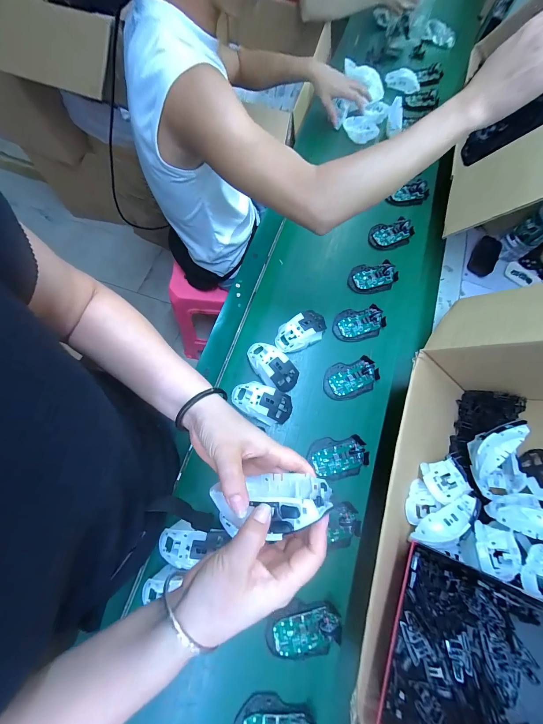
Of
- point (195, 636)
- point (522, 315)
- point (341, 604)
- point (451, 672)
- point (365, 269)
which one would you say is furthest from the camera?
point (365, 269)

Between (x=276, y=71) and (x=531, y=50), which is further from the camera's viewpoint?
(x=276, y=71)

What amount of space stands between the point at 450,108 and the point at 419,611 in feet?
2.165

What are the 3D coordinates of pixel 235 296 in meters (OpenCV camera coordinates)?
(-0.081, -0.146, 0.615)

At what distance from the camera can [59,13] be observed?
73.9 cm

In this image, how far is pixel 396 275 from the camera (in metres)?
0.648

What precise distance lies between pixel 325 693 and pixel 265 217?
89.5 cm

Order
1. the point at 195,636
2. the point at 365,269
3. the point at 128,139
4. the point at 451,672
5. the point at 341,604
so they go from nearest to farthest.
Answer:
the point at 195,636 → the point at 451,672 → the point at 341,604 → the point at 365,269 → the point at 128,139

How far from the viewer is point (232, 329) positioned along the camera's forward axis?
1.948 feet

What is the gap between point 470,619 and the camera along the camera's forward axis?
1.158ft

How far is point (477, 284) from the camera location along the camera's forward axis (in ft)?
2.197

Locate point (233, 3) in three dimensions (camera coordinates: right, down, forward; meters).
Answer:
(-0.061, -0.577, 0.446)

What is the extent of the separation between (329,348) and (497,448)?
324 millimetres

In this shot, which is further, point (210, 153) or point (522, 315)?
point (210, 153)

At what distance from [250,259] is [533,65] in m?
0.505

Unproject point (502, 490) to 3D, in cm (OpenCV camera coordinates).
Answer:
(36.6, 20.3, 43.9)

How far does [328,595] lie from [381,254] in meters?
0.704

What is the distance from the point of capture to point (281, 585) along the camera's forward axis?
216mm

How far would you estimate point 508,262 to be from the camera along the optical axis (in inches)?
27.14

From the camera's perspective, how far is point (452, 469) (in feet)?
1.402

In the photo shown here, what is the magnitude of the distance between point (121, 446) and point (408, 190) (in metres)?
0.871

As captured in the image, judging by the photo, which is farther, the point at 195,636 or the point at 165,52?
the point at 165,52

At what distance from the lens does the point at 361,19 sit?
895mm
